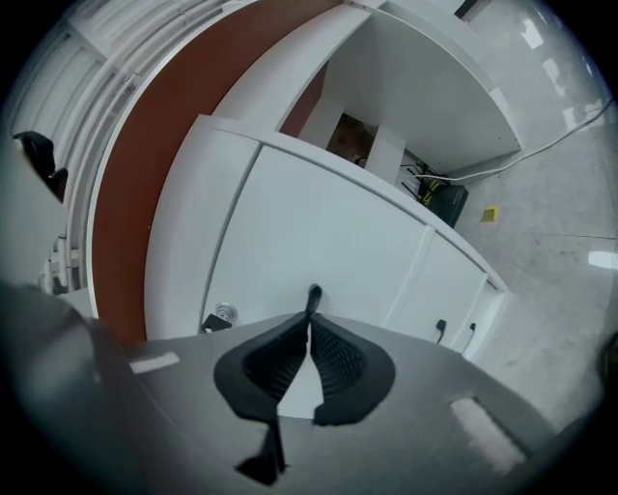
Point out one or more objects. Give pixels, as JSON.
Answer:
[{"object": "drawer handle", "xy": [313, 299]}]

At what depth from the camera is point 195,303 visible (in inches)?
4.05

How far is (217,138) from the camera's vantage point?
0.314 feet

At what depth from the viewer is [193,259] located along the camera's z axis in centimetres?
10.1

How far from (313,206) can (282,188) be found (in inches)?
1.12

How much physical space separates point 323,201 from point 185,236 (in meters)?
0.114

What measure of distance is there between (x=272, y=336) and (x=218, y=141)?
0.477 ft

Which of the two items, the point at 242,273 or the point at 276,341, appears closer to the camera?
the point at 276,341

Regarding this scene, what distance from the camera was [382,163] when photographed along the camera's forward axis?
0.518 metres

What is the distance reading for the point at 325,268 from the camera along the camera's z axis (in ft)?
0.349

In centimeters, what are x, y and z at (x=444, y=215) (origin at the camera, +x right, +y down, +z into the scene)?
(58.6, -11.3, 49.6)

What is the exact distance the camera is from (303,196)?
10.3 centimetres

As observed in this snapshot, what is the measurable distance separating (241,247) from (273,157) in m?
0.082

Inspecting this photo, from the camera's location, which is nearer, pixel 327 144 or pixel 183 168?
pixel 183 168

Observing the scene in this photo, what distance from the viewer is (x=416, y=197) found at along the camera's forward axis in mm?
627

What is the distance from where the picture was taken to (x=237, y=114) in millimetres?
95

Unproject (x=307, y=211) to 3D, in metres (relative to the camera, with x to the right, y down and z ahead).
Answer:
(-0.001, -0.022, 0.104)

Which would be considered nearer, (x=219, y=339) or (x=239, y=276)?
(x=219, y=339)
